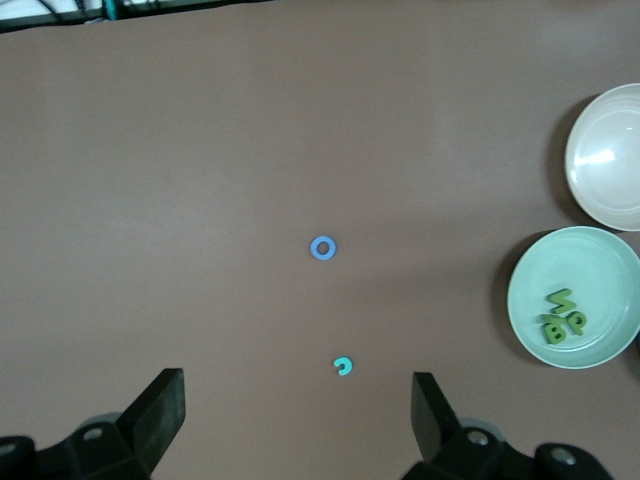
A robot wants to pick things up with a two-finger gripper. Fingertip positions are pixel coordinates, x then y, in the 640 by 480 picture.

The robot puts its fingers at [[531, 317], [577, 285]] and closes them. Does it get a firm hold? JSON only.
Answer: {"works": true}

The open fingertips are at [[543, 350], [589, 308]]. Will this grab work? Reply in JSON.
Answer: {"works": false, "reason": "blocked"}

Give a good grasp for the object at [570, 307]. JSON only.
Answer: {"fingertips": [[536, 329], [587, 308]]}

